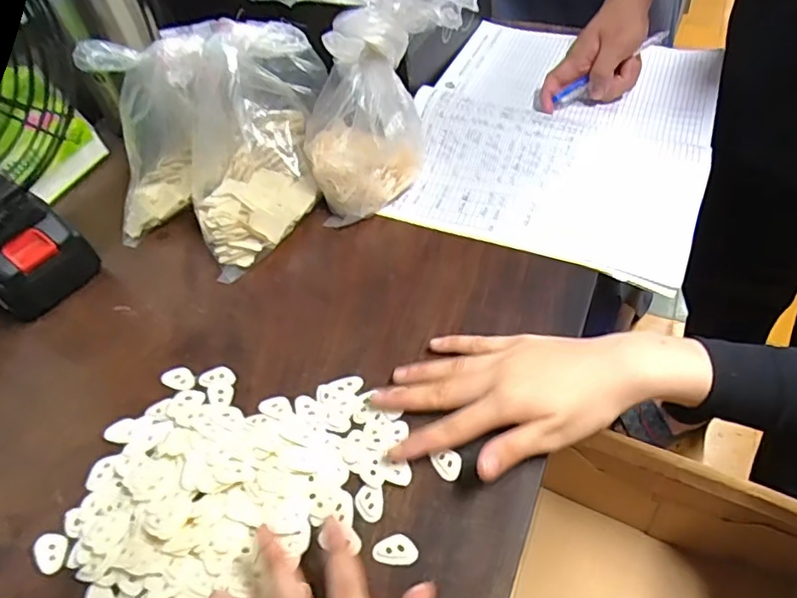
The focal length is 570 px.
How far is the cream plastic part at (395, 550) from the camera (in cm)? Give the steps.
Endpoints: (371, 551), (418, 551)
Physical span: about 2.8 cm
Span in the image = 418 - 371 = 47 px
Distance = focal length * physical span / span in the image = 570 * 2.8 / 47 = 34.0 cm
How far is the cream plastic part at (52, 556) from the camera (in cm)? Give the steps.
Endpoints: (50, 533), (50, 575)
Physical span: about 2.6 cm
Span in the image = 575 - 533 = 42 px
Distance = focal length * physical span / span in the image = 570 * 2.6 / 42 = 35.3 cm
